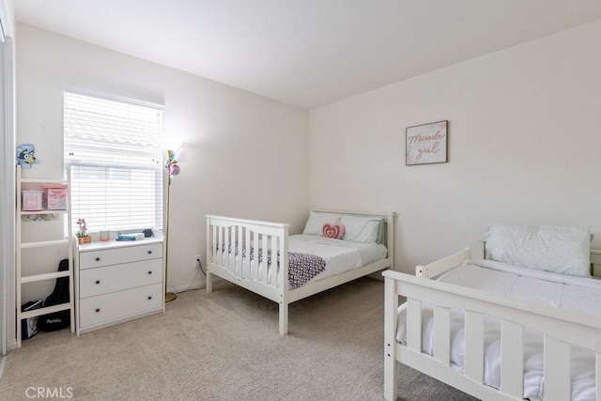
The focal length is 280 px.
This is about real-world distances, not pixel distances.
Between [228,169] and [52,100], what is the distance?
5.26 ft

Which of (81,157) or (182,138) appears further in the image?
(182,138)

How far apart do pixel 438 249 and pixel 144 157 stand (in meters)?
3.10

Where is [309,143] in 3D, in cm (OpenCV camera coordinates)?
(13, -86, 414)

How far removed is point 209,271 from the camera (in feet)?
9.43

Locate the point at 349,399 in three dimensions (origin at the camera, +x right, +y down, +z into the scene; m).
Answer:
(0.25, 1.01, 1.40)

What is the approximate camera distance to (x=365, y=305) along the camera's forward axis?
2.60 metres

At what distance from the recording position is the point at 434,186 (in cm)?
288

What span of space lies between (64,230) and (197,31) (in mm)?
1916

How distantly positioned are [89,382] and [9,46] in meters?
2.06

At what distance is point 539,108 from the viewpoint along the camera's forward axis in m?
2.26

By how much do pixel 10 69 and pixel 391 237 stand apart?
3414mm

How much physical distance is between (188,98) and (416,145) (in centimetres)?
249

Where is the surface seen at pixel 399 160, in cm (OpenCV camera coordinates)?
(113, -46, 314)

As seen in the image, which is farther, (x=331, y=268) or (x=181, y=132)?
(x=181, y=132)

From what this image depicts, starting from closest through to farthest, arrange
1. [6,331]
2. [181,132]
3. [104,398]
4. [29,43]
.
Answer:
[104,398] → [6,331] → [29,43] → [181,132]

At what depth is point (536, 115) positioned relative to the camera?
2.28 meters

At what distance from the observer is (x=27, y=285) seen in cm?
211

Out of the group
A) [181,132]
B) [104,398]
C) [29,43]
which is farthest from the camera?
[181,132]

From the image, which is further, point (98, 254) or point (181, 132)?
point (181, 132)

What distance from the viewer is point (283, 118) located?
150 inches

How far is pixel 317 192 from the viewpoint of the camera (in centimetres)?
404

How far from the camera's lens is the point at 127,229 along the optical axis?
2.56m
